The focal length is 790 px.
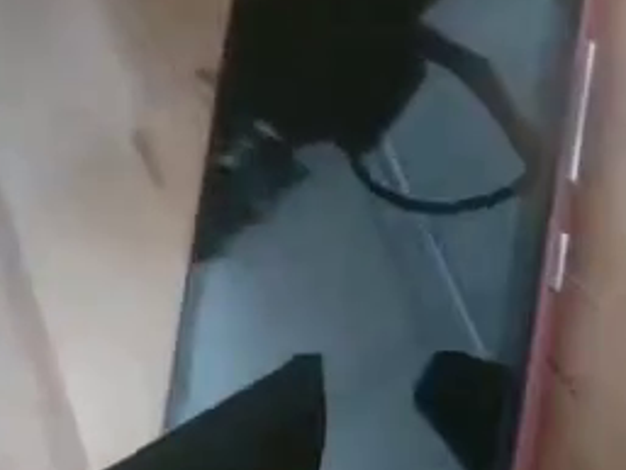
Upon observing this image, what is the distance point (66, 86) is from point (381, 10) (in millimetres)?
97

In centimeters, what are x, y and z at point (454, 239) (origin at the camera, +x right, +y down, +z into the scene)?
(2.3, 0.1, 12.5)

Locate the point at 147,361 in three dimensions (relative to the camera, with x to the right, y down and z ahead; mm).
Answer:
(-34, 27, 178)

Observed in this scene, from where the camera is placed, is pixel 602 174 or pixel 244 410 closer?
pixel 244 410

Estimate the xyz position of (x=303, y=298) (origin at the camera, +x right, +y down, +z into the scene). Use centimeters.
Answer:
(-0.1, 1.1, 14.3)

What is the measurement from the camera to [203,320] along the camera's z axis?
0.519 ft

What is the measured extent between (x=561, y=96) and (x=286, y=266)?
0.191ft

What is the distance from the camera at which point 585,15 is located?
0.382 feet

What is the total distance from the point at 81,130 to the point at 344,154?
85 mm

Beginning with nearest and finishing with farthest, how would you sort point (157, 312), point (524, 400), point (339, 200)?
point (524, 400) → point (339, 200) → point (157, 312)

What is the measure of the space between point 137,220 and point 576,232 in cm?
10.3

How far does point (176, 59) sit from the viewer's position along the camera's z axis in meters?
0.181

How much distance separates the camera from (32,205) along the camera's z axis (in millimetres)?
208

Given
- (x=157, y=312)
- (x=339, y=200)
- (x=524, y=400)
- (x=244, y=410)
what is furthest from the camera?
(x=157, y=312)

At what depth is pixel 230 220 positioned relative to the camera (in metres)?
0.156

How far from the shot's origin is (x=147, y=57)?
0.187 m

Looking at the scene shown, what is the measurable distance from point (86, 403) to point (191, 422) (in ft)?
0.368

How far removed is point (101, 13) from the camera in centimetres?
20.0

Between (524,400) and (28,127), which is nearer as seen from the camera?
(524,400)

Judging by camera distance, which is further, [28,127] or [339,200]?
[28,127]

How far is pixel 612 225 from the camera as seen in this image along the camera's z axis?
0.374 ft

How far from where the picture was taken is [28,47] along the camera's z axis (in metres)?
0.217

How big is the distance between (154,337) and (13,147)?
0.236ft
